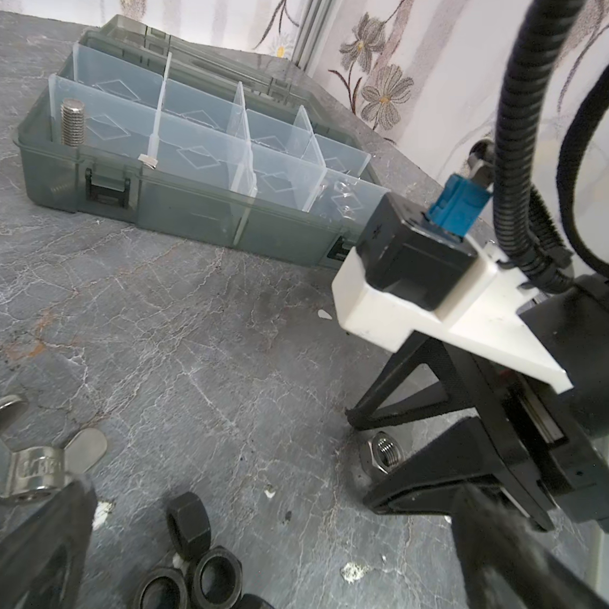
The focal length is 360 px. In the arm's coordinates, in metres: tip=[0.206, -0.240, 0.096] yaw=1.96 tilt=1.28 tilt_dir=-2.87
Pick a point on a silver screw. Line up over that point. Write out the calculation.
Silver screw: at (72, 108)
Where the gripper would land: (201, 559)
Error right in the picture ~ -0.127 m
Error up in the picture ~ 0.218 m
Picture right, in the arm's axes = (cos(yaw), sin(yaw)) = (cos(1.96), sin(1.96)) = (-0.379, 0.925)
Picture up, in the arm's axes = (-sin(yaw), cos(yaw)) = (-0.925, -0.379)
Move = error right * picture right + error up * picture up = -0.127 * (-0.379, 0.925) + 0.218 * (-0.925, -0.379) = (-0.154, -0.200) m
Target = tip + move = (0.206, -0.240) + (-0.154, -0.200) = (0.052, -0.440) m
Length of the move = sqrt((-0.154)**2 + (-0.200)**2) = 0.252 m
Lined up to begin with (within 0.02 m)? 0.252 >= 0.02, so no
